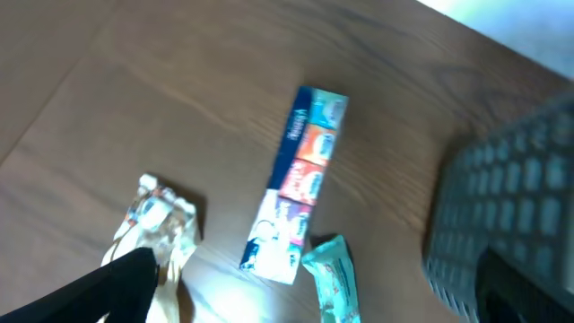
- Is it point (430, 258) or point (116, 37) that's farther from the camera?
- point (116, 37)
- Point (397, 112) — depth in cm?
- 47.4 cm
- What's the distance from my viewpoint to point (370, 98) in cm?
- 47.6 cm
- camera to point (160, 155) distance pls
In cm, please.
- 45.4 cm
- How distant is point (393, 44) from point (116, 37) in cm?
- 46.7 cm
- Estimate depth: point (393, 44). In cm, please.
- 49.2 cm
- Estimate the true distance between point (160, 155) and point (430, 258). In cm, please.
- 43.3 cm
